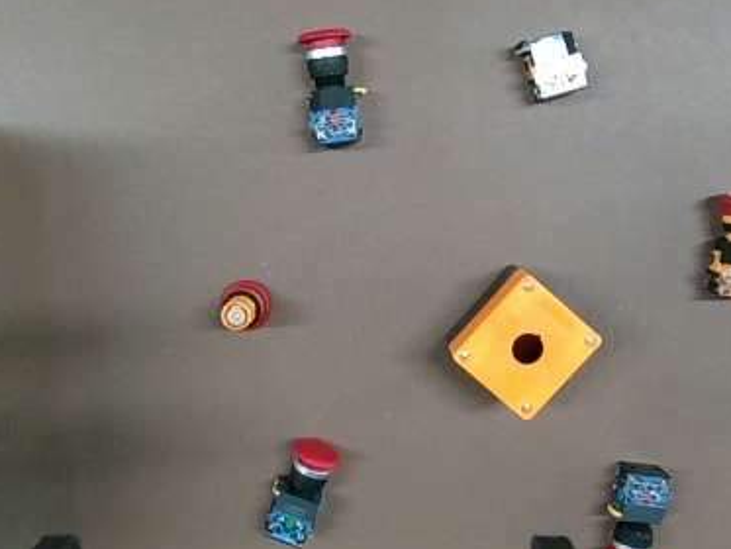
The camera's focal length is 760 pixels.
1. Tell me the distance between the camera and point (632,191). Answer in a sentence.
The photo places point (632,191) at a depth of 56.5 cm.
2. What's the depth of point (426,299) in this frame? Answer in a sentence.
Point (426,299) has a depth from the camera of 57.8 cm.
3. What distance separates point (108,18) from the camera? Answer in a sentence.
The estimated depth of point (108,18) from the camera is 55.5 cm.
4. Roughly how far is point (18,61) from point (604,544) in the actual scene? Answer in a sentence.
A straight line from point (18,61) to point (604,544) would be 58.4 cm long.
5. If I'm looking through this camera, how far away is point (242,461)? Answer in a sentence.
Along the camera's viewing axis, point (242,461) is 59.7 cm out.
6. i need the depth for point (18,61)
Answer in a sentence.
Along the camera's viewing axis, point (18,61) is 56.0 cm out.
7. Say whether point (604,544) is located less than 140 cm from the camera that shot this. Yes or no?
Yes.
